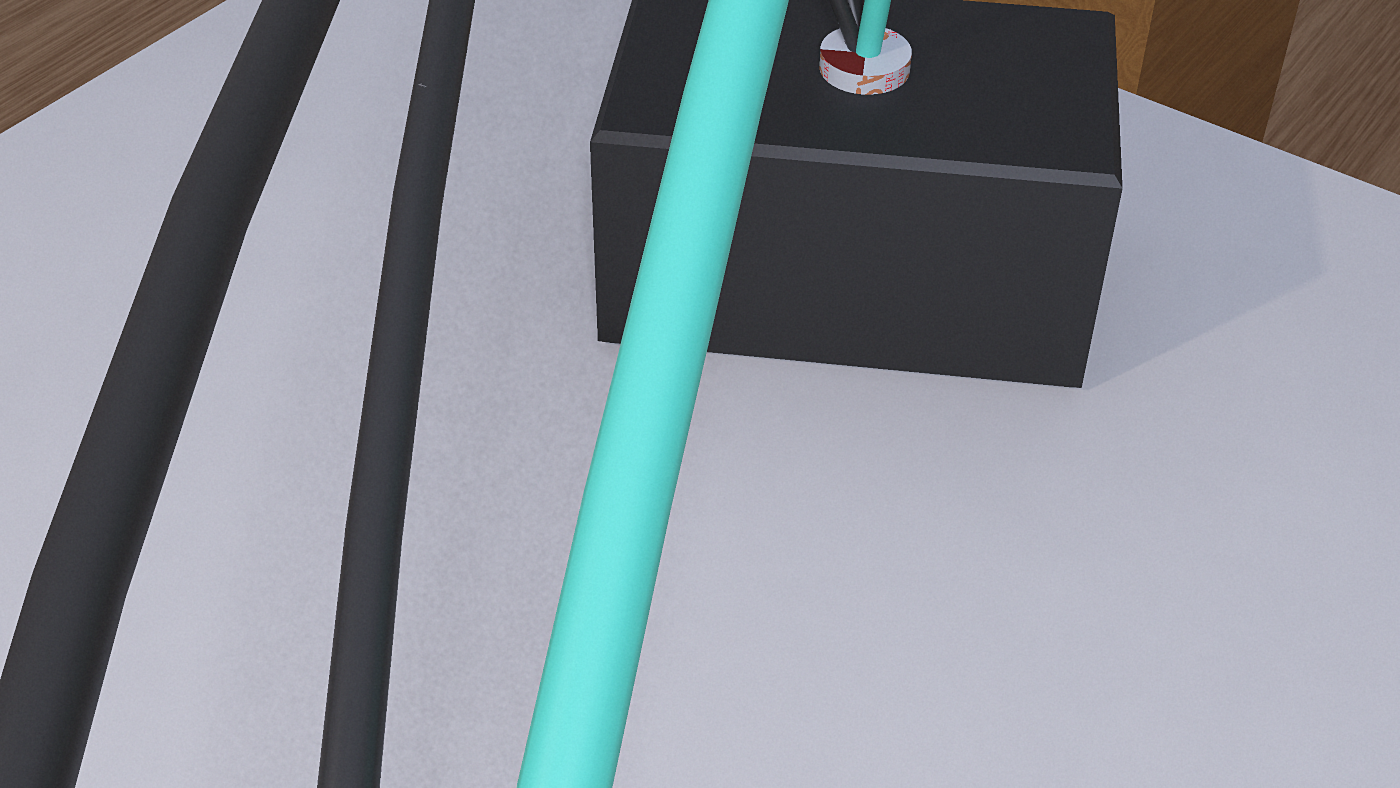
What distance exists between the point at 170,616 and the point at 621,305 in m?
0.125

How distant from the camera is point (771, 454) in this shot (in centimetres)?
43.0

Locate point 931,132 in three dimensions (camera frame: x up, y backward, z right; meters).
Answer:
(0.057, -0.414, 0.051)

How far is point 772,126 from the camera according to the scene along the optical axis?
0.415m

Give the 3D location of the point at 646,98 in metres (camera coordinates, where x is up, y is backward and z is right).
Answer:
(0.066, -0.422, -0.012)

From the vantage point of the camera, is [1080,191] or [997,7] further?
[997,7]

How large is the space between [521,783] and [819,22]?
351 millimetres

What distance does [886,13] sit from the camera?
0.418m

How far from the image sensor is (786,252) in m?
0.428

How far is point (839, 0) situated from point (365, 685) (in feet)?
1.063

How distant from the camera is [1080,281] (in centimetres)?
42.2

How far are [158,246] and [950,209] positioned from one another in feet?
0.944

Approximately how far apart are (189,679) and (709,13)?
11.01 inches

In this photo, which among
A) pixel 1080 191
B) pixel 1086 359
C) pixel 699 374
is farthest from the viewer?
pixel 1086 359

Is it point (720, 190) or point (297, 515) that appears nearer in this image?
point (720, 190)

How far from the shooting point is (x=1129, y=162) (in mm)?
511

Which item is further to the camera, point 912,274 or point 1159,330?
point 1159,330

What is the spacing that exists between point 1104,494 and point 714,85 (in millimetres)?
306

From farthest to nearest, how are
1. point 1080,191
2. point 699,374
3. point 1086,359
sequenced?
point 1086,359 → point 1080,191 → point 699,374

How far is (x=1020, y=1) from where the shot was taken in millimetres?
933

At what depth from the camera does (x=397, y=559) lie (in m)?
0.124

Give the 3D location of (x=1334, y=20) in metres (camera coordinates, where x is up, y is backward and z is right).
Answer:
(0.354, -1.785, 0.601)

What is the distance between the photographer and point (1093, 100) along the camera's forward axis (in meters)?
0.423
